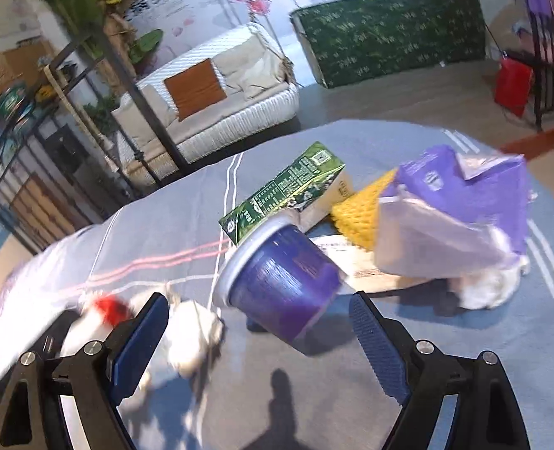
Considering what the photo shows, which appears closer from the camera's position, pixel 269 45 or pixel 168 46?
pixel 269 45

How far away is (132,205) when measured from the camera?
478 millimetres

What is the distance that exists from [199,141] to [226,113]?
203mm

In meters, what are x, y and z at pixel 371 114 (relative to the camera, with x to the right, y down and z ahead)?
(0.565, -0.651, 1.359)

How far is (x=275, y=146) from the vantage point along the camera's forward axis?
38.9 cm

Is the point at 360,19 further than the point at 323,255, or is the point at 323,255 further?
the point at 360,19

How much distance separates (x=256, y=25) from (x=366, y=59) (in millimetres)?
925

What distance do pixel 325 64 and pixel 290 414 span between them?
213.2 cm

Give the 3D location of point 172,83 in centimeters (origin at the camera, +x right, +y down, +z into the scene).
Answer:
(-68.2, -94.9, 143.1)

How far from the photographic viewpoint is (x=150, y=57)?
1819mm

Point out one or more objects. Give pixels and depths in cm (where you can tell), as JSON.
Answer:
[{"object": "purple cup", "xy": [284, 279], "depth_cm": 13.2}, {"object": "purple bag", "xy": [455, 217]}, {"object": "green carton", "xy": [288, 191], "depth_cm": 21.1}, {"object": "white wad", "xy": [489, 288]}, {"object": "yellow foam net", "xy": [359, 217]}]

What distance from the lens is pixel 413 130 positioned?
0.924 feet

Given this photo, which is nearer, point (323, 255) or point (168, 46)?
point (323, 255)

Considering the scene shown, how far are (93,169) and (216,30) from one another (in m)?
1.58

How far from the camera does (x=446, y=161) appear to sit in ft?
0.59

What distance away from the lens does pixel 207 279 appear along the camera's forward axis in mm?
254

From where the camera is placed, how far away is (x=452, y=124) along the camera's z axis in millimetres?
1027

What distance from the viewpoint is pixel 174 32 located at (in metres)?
1.70
